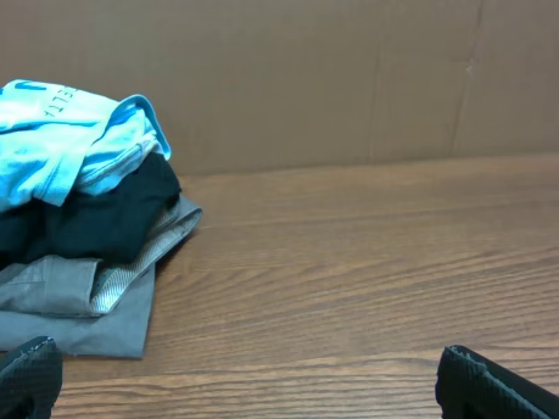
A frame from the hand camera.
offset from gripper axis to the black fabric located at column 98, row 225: 12.6 cm to the left, then 7.3 cm down
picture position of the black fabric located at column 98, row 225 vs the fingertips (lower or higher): higher
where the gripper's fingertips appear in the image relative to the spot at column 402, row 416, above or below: above
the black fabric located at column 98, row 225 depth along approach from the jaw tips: 21.5 cm
